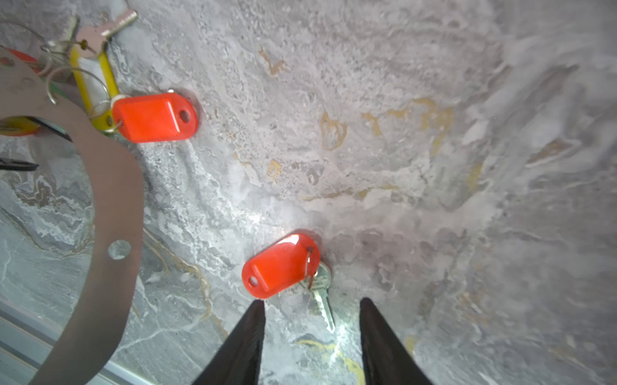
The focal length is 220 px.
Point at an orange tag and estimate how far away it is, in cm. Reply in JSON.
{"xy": [288, 262], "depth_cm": 11.2}
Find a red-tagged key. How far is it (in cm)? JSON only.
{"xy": [157, 118], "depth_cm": 11.4}
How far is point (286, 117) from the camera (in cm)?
10.7
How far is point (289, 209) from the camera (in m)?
0.114
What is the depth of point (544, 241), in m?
0.093
